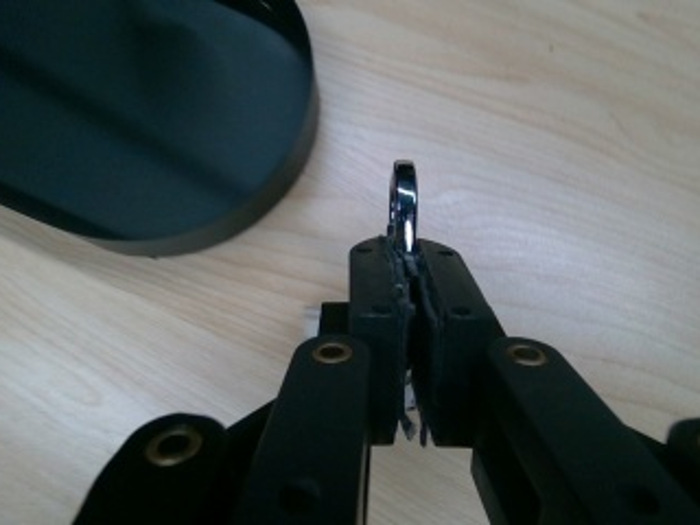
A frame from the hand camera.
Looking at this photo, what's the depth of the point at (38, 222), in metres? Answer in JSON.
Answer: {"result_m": 0.23}
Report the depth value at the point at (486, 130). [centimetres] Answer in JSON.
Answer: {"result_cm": 24}
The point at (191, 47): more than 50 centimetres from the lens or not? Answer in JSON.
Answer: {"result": false}
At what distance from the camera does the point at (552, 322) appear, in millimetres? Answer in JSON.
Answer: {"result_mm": 212}
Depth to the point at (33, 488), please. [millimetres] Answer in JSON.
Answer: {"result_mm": 205}
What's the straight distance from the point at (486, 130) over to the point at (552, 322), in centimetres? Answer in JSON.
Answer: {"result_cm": 10}
